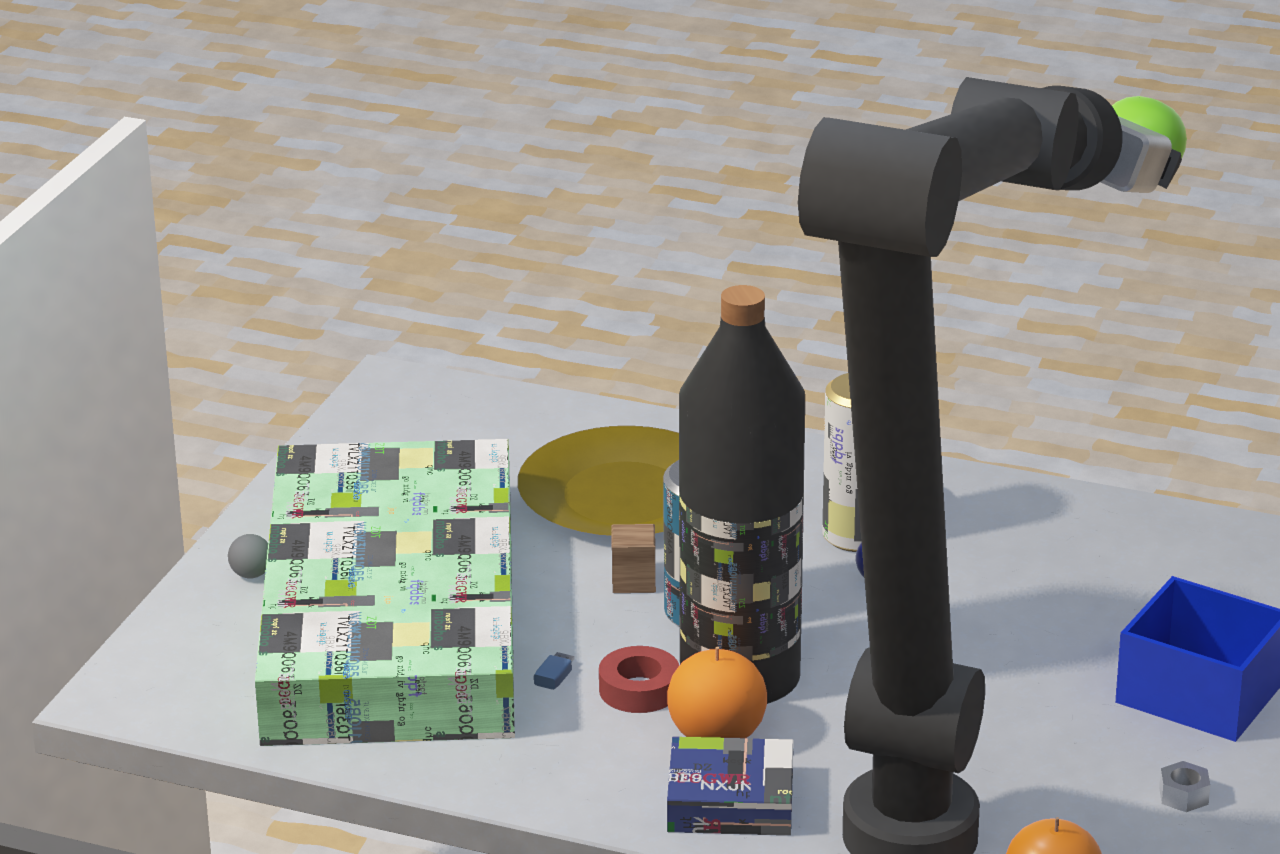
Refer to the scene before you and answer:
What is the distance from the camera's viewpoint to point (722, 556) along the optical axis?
7.799 ft

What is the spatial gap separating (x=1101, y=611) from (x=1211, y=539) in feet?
0.458

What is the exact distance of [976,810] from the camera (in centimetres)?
227.5

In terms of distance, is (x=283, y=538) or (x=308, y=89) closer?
(x=283, y=538)

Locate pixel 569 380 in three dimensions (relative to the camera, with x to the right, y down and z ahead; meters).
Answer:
(-0.091, -0.060, 4.409)

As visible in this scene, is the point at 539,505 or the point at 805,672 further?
the point at 539,505

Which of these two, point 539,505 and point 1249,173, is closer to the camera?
point 539,505

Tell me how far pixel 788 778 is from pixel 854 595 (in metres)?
0.280

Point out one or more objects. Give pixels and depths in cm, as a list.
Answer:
- bottle [742, 497]: 235.0 cm

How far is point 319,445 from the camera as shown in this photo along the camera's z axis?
265.4 centimetres

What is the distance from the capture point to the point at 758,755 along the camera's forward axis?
234.0 centimetres

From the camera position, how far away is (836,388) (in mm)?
2568

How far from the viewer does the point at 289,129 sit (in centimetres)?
508.1

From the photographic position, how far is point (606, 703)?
8.017 ft

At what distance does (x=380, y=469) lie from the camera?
2621 millimetres

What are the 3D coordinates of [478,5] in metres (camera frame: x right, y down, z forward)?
(-0.261, -0.680, 5.483)

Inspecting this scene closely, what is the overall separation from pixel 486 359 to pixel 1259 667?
2174 mm

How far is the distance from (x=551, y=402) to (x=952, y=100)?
243.7 centimetres
